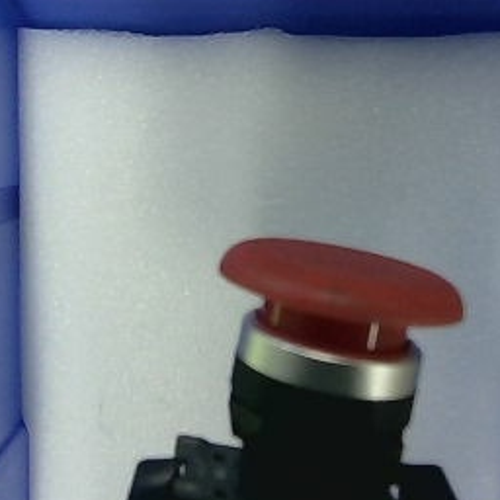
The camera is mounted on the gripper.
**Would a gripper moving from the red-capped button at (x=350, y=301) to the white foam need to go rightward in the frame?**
no

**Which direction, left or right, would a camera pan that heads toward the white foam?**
left

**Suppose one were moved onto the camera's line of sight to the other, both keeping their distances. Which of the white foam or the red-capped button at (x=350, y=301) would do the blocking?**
the red-capped button

